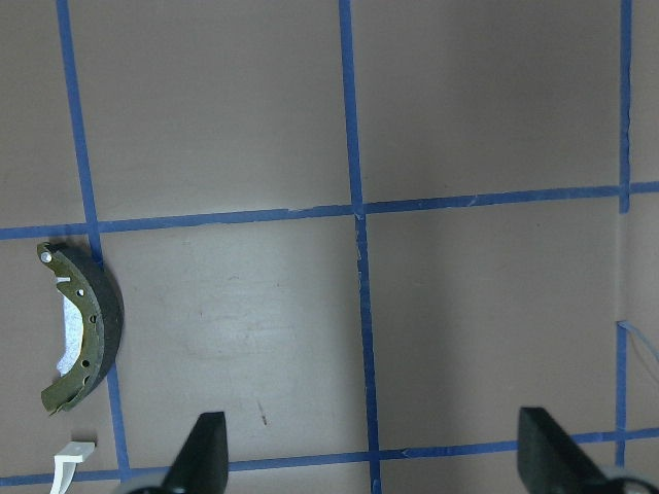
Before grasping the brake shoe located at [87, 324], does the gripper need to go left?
Yes
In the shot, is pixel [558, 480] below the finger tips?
Yes
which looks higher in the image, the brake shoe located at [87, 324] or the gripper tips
The brake shoe located at [87, 324]
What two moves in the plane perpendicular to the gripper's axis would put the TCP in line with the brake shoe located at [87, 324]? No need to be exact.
Left: 23 centimetres, down: 4 centimetres
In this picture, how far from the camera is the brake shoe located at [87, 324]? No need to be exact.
Approx. 42 centimetres
